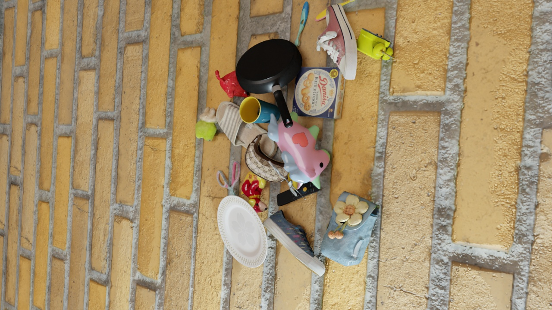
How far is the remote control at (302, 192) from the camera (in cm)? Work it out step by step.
Edge pixels: (276, 201), (315, 186)
Physical size across the view ≈ 12.4 cm
Apparent size = √((315 − 276)² + (201 − 186)²) = 42 px
Focal length ≈ 400 px
Distance = focal length × physical size ÷ apparent size = 400 × 12.4 ÷ 42 = 118.1 cm
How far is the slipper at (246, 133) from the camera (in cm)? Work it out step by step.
Edge pixels: (217, 108), (273, 157)
Physical size across the view ≈ 24.1 cm
Apparent size = √((273 − 217)² + (157 − 108)²) = 74 px
Distance = focal length × physical size ÷ apparent size = 400 × 24.1 ÷ 74 = 130.3 cm
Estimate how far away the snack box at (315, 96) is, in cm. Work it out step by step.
Edge pixels: (294, 92), (344, 92)
Physical size across the view ≈ 14.3 cm
Apparent size = 344 − 294 = 50 px
Distance = focal length × physical size ÷ apparent size = 400 × 14.3 ÷ 50 = 114.4 cm
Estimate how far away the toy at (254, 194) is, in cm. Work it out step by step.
Edge pixels: (254, 174), (256, 211)
Physical size across the view ≈ 12.0 cm
Apparent size = √((256 − 254)² + (211 − 174)²) = 37 px
Distance = focal length × physical size ÷ apparent size = 400 × 12.0 ÷ 37 = 129.7 cm
